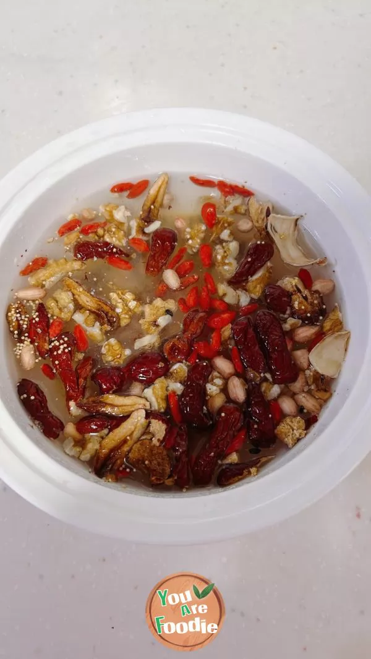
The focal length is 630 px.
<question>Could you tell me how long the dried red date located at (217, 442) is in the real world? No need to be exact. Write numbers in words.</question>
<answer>Five centimetres.</answer>
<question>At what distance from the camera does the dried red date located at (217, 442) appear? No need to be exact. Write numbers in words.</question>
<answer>Thirty-five centimetres.</answer>
